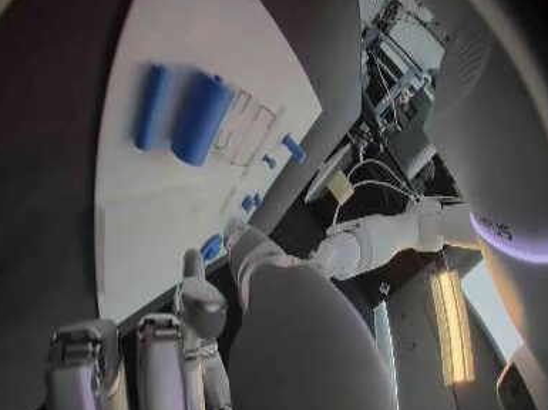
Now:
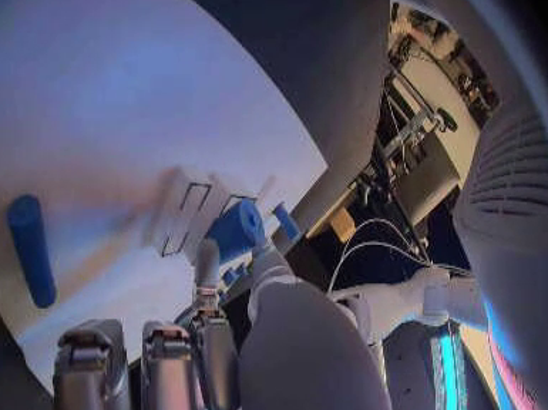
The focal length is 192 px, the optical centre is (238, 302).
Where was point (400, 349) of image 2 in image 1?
[403, 307]
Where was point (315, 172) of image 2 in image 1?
[314, 112]
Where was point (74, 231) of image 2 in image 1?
[167, 104]
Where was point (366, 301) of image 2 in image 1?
[367, 231]
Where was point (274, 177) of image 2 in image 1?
[284, 109]
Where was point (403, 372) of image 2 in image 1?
[407, 329]
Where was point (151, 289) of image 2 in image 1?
[193, 193]
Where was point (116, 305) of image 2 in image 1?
[168, 198]
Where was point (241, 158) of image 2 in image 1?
[265, 87]
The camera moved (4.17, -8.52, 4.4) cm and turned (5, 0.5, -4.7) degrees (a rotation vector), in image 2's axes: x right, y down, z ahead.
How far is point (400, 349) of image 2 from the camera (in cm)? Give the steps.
In image 1: (403, 307)
Lens distortion: too large to triangulate
Estimated depth ≈ 199.8 cm
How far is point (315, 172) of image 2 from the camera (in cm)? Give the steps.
In image 1: (314, 112)
Lens distortion: too large to triangulate
Estimated depth ≈ 26.8 cm
